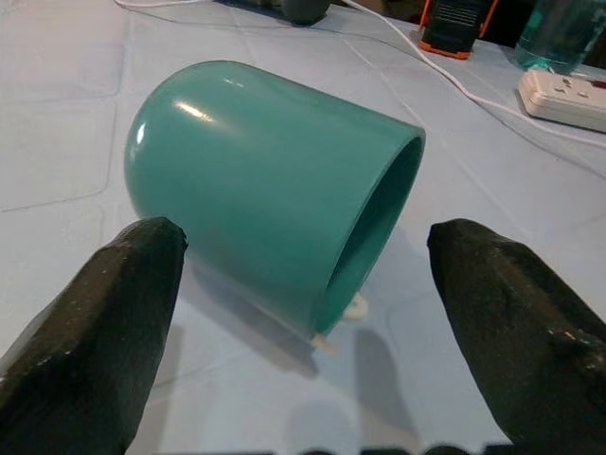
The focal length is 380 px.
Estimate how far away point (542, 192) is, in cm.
24.6
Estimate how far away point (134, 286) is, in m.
0.069
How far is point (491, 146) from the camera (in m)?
0.284
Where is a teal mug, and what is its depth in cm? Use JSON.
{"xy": [285, 179], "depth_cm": 10.4}
